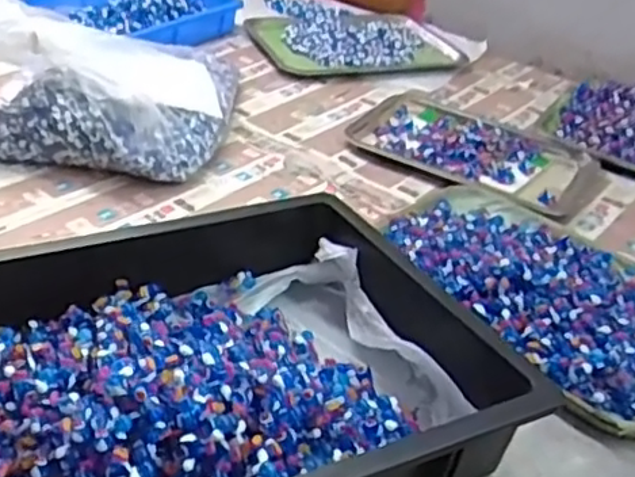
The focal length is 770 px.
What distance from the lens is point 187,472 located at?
0.522 meters

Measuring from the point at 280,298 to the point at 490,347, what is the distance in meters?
0.221

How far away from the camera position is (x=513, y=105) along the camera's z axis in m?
1.343

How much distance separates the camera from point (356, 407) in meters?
0.640

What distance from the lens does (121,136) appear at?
35.00 inches

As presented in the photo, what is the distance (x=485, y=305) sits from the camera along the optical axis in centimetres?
76.1

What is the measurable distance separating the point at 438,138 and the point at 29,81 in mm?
565

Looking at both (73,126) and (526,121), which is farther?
(526,121)

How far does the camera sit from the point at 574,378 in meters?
0.700

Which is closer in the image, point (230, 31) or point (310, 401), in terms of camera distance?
point (310, 401)

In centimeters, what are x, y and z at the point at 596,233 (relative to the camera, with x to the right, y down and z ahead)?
(34.2, -0.7, 99.6)

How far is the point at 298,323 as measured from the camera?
74.0 cm

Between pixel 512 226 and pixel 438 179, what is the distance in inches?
6.03

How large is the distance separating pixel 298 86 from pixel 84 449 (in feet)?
2.847

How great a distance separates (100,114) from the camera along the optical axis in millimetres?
893

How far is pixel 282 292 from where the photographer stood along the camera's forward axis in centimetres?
75.9

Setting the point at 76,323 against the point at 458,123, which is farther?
the point at 458,123

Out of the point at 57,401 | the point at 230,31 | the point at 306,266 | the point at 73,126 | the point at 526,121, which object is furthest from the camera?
the point at 230,31

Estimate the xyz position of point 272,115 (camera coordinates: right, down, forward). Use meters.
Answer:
(-0.069, -0.188, 1.172)

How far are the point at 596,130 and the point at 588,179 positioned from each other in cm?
13.6

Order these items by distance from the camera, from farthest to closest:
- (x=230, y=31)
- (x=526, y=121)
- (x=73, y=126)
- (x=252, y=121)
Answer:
1. (x=230, y=31)
2. (x=526, y=121)
3. (x=252, y=121)
4. (x=73, y=126)

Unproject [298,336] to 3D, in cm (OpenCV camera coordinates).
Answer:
(-1.8, 9.0, 70.9)

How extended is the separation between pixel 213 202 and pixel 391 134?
13.04 inches
